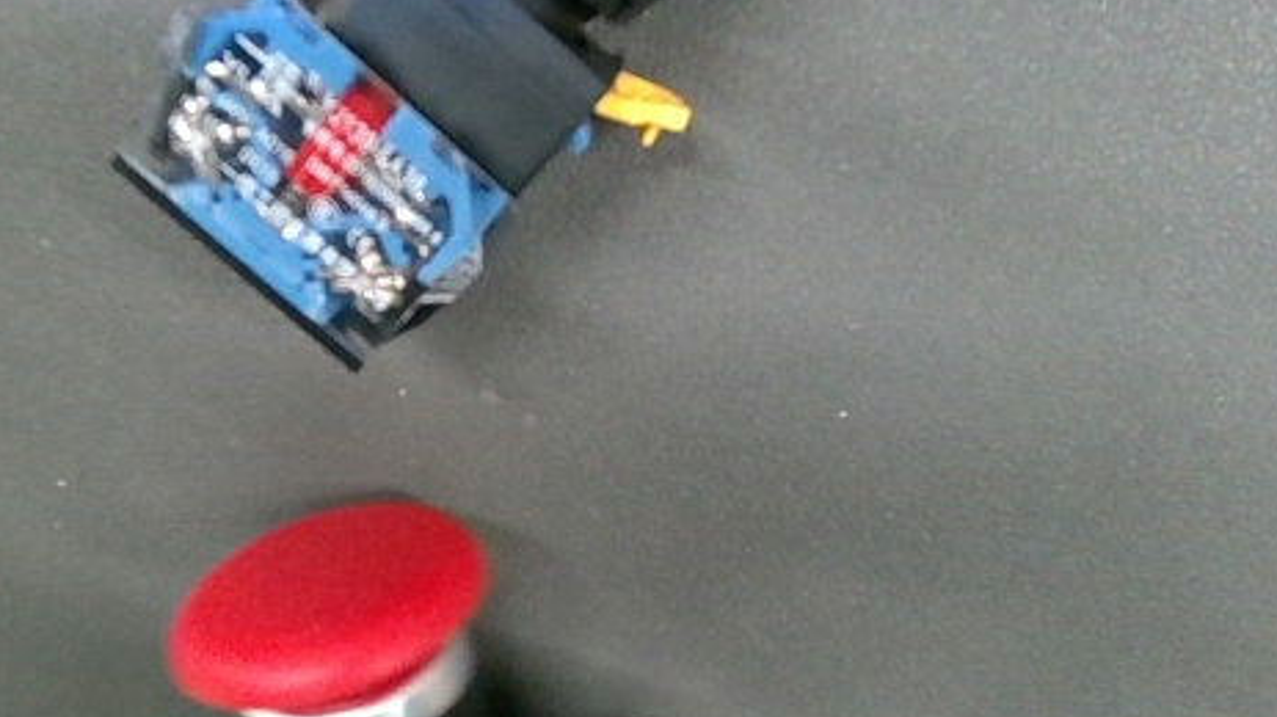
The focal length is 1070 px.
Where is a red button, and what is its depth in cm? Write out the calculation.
Location: (337, 605)
Edge pixels: (172, 649), (486, 575)
Size in pixels = √((486 - 172)² + (649 - 575)²) = 323 px
Actual size ≈ 3.8 cm
Distance = focal length · actual size / size in pixels = 1070 · 3.8 / 323 = 12.6 cm
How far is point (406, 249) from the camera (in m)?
0.106
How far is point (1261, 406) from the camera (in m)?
0.131
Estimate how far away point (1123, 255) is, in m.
0.126
